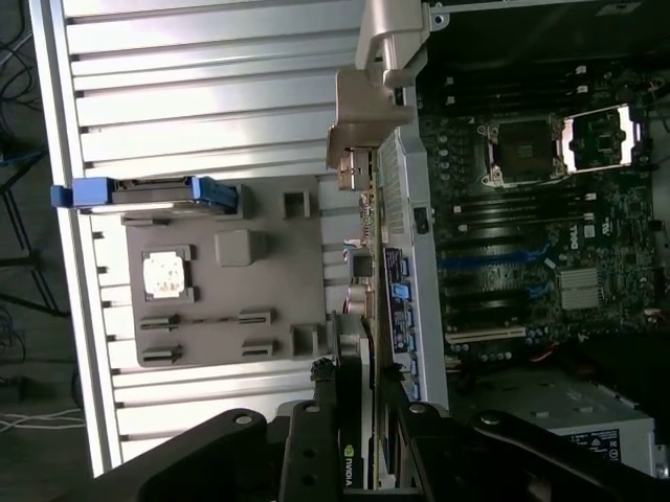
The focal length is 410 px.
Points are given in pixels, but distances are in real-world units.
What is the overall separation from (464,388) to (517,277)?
0.467 ft

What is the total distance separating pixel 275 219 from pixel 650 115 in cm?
43.4

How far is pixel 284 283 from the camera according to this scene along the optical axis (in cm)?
47.0

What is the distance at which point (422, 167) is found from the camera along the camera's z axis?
0.302 metres

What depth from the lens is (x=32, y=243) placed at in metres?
1.282

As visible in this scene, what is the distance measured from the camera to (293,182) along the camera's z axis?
464mm

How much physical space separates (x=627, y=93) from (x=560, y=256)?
19.3 cm

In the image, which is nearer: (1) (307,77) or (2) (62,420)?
(1) (307,77)

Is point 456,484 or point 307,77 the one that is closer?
point 456,484

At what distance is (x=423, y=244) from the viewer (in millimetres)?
305

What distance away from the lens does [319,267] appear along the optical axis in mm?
471

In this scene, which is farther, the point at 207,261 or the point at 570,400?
the point at 207,261

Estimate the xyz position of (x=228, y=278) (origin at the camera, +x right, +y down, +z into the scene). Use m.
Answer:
(-0.119, 0.026, 0.468)

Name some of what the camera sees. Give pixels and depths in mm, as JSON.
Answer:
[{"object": "gpu", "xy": [361, 137], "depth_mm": 139}, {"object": "motherboard", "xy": [525, 241], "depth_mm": 456}]

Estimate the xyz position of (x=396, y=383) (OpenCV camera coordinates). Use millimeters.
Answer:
(20, 41, 134)

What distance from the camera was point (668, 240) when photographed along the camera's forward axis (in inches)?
17.80

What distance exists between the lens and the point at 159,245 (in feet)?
1.521

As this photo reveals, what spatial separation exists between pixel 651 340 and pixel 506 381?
160 millimetres
